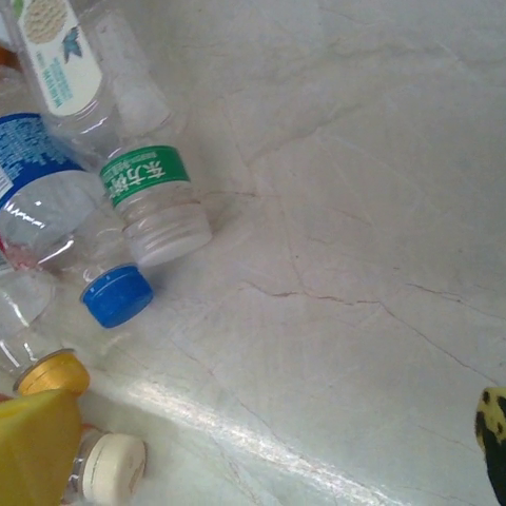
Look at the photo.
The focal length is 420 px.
Q: fingertip offset to the white label located at <67, 71> in gripper frame?
Answer:
Left 92 millimeters / up 65 millimeters / forward 130 millimeters.
left or right to line up w/ the yellow cap located at <62, 371>?
Answer:
Left.
How deep is the yellow cap located at <62, 371> relative to the fingertips, in the gripper's pointing direction?
Answer:
~87 millimeters.
